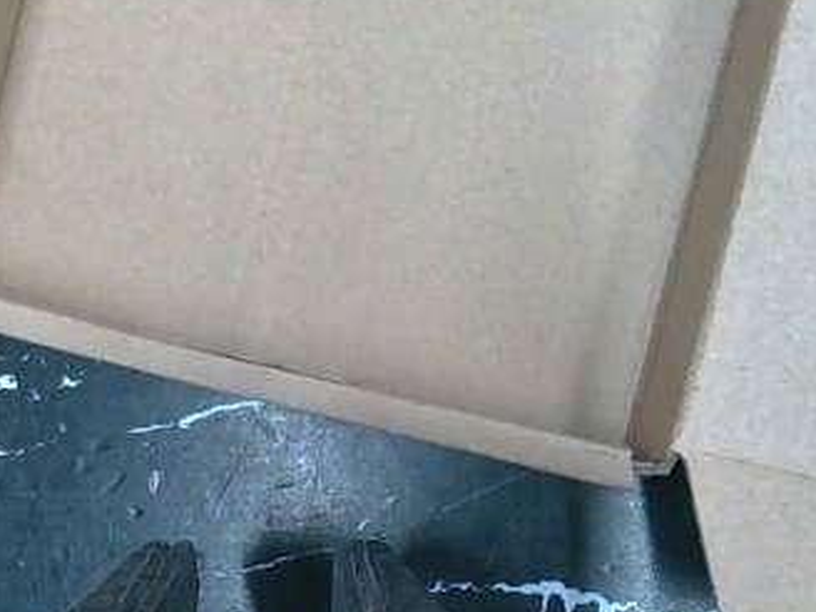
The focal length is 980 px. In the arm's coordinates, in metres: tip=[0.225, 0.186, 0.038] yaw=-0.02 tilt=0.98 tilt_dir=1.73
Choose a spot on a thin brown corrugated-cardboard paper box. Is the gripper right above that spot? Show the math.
Thin brown corrugated-cardboard paper box: pixel (508, 155)
Going straight down, the gripper lands at: (293, 557)
Error right in the image ≈ 0.039 m
Error up in the image ≈ 0.068 m
Image right, in the arm's axes = (cos(yaw), sin(yaw)) = (cos(-0.02), sin(-0.02)) = (1.000, -0.020)
Image up, in the arm's axes = (-sin(yaw), cos(yaw)) = (0.020, 1.000)
Move = error right * image right + error up * image up = 0.039 * (1.000, -0.020) + 0.068 * (0.020, 1.000) = (0.040, 0.067) m
New position = tip + move = (0.225, 0.186) + (0.040, 0.067) = (0.265, 0.253) m
Length of the move = sqrt(0.040^2 + 0.067^2) = 0.078 m
Lined up (within 0.02 m)? 0.078 >= 0.02, so no
